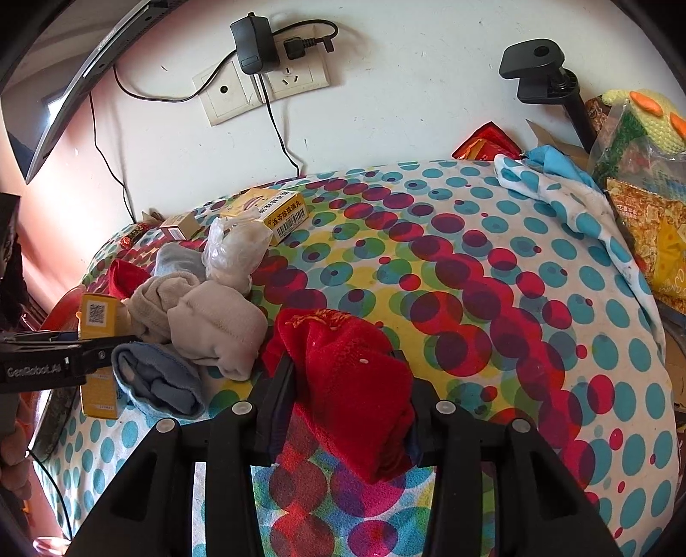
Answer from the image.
- I'm trying to figure out if the spot at (169, 393) or the red sock at (347, 382) is closer to the camera. Which?
= red sock at (347, 382)
- Depth reading at the spot at (463, 309) in cm? Just the number.
= 14.5
- is the camera less than 5 centimeters away from the spot at (157, 395)
(yes/no)
= no
- how far away is the spot at (398, 194) from the camera in this shot
Measure in cm. Just the number.
= 24.8
- At what distance from the camera does the spot at (467, 392) appear in cm? Just the number.
= 11.3
- For this photo, is the spot at (254, 274) or the spot at (203, 121) closer to the camera?
= spot at (254, 274)
- Work out how far the red sock at (347, 382) is from the spot at (467, 392). Measure in cm. Just the number.
= 6.8
